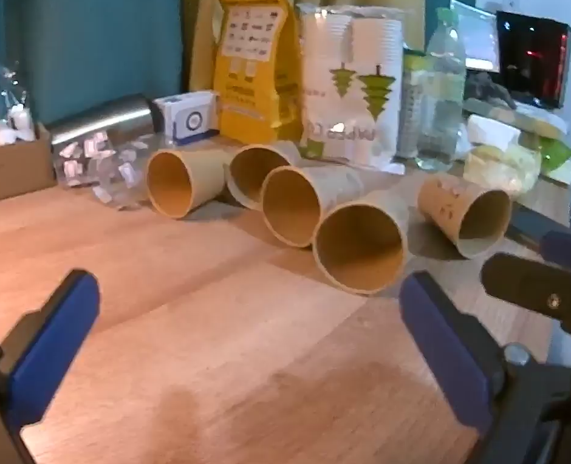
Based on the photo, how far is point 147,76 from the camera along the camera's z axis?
50.8 centimetres

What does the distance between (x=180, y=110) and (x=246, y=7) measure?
19.3cm

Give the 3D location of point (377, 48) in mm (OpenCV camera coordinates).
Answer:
(127, -236, 438)

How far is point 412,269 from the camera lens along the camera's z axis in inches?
12.46

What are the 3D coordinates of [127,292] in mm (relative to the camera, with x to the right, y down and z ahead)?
(-117, 49, 261)

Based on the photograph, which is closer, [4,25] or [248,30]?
[4,25]

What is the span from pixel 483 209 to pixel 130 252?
1.134 ft

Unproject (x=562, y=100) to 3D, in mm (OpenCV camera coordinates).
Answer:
(1488, -603, 1469)

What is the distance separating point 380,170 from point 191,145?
0.30 m

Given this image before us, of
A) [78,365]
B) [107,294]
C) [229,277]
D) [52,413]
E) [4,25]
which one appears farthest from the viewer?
[4,25]

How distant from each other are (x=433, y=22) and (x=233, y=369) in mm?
1246

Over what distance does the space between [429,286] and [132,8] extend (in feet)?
1.74

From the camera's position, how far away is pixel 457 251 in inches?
13.52

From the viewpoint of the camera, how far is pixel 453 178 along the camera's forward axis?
1.143 feet

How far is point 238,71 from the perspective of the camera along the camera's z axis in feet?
1.75

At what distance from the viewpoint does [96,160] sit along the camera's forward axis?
0.36 m

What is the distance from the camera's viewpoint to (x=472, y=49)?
4.494ft

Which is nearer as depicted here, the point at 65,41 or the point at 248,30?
the point at 65,41

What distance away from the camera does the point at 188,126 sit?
0.56 m

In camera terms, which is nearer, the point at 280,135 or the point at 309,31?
the point at 309,31

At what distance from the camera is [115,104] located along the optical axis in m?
0.46

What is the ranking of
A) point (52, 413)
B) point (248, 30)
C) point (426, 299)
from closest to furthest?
point (426, 299) → point (52, 413) → point (248, 30)

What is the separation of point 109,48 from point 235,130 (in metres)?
0.24
